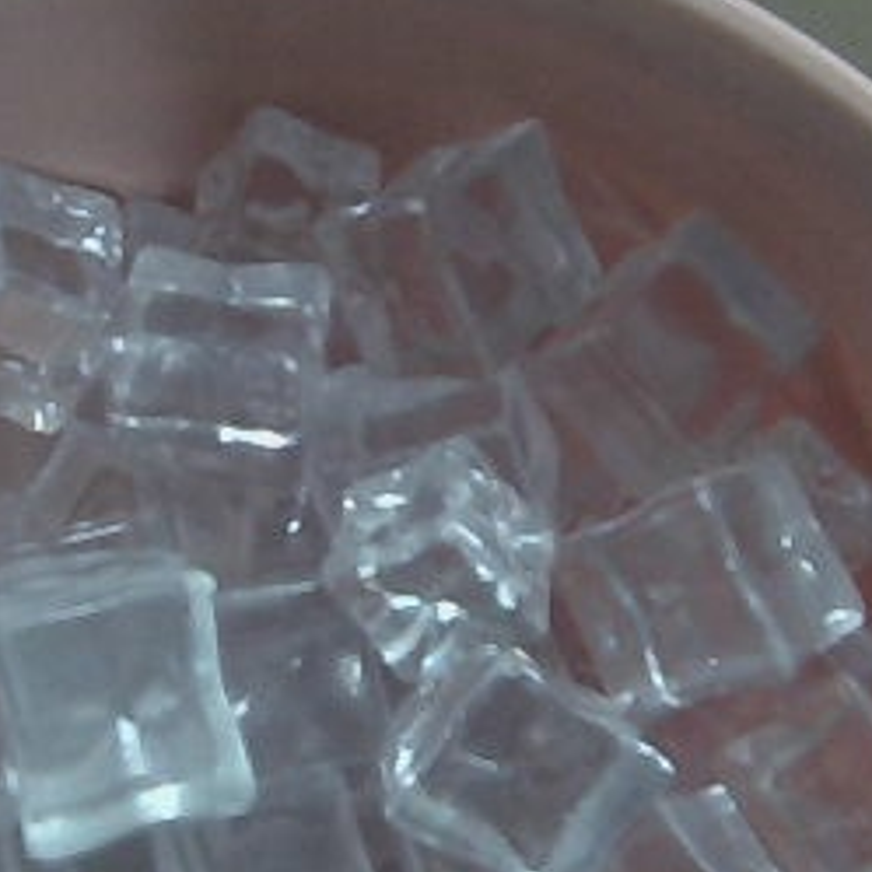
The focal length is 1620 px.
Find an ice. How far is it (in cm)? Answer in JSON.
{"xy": [236, 747], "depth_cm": 18.6}
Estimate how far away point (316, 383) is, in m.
0.192
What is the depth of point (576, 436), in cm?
19.0
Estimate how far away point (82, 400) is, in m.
0.197
